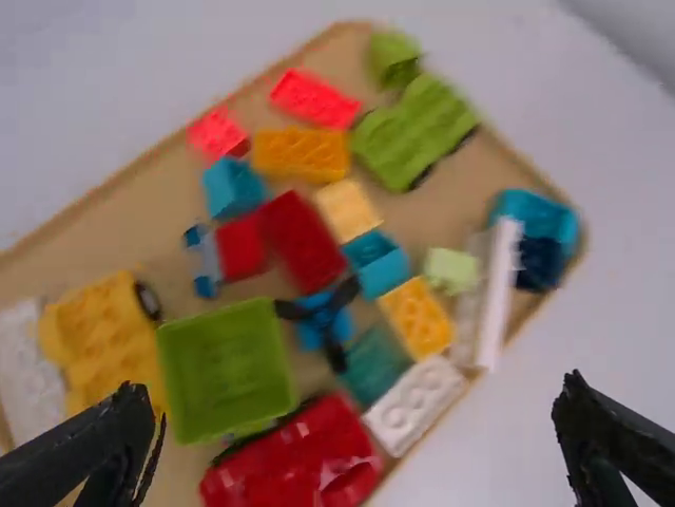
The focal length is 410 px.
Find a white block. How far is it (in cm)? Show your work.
Position in the image: (415, 402)
Opposite edges: (379, 439), (452, 365)
Size in pixels = sqrt((452 - 379)^2 + (439 - 365)^2) = 104 px
True size ≈ 6.6 cm
Distance from the camera = focal length * true size / size in pixels = 410 * 6.6 / 104 = 26.0 cm
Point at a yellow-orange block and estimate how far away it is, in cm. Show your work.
Position in the image: (417, 317)
Opposite edges: (398, 286), (441, 353)
Size in pixels = sqrt((441 - 398)^2 + (353 - 286)^2) = 80 px
True size ≈ 5.0 cm
Distance from the camera = focal length * true size / size in pixels = 410 * 5.0 / 80 = 25.6 cm
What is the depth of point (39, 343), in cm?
24.3
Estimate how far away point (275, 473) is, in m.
0.221
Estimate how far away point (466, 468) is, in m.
0.265
